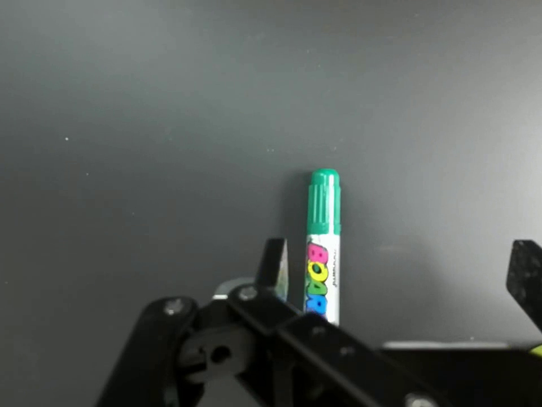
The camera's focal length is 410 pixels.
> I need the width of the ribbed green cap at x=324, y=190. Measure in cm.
1.6 cm
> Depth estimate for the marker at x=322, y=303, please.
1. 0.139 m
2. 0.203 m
2. 0.203 m
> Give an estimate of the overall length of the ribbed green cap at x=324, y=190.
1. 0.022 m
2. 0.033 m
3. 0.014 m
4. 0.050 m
2. 0.033 m
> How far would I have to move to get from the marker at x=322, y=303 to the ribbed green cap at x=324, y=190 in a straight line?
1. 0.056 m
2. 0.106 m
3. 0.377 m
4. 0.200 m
1. 0.056 m
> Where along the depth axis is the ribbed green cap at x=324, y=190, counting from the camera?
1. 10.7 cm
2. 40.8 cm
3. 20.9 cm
3. 20.9 cm
